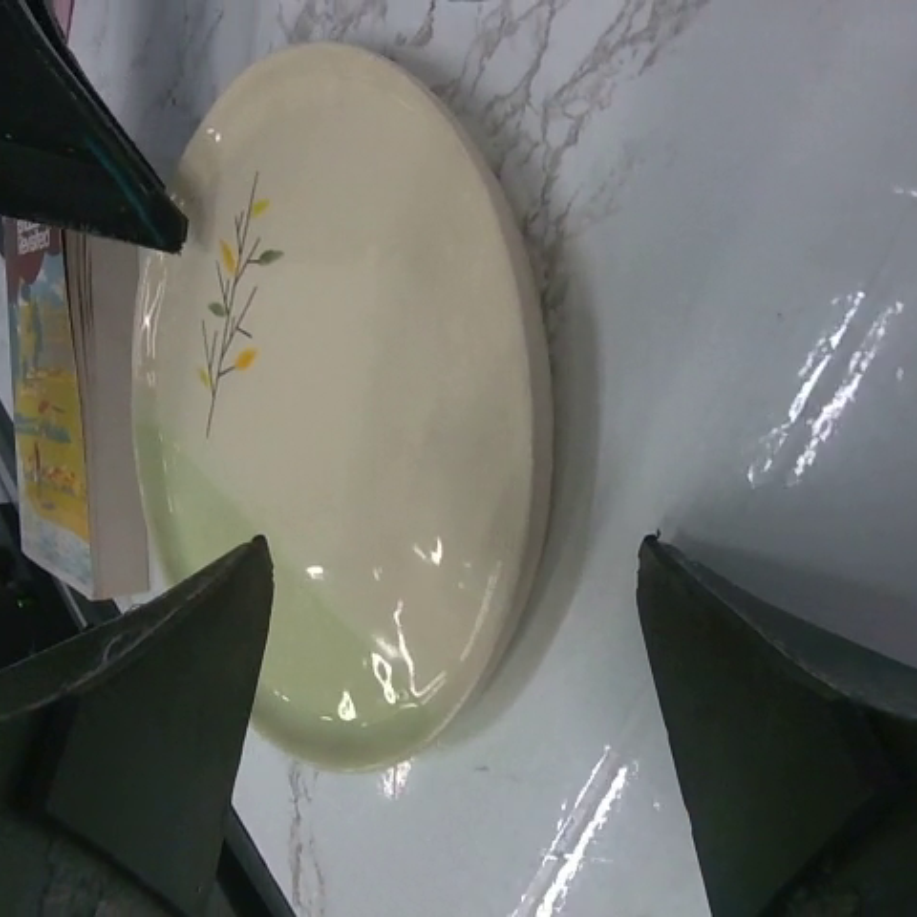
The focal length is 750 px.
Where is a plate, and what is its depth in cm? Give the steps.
Position in the image: (342, 362)
Edges: (342, 46), (342, 768)
Size in pixels = 768 - 46 = 722 px
Actual size ≈ 19.9 cm
Depth = focal length × actual size / size in pixels = 750 × 19.9 / 722 = 20.7 cm
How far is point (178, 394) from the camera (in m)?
0.303
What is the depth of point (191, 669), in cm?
10.5
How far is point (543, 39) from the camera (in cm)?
16.3
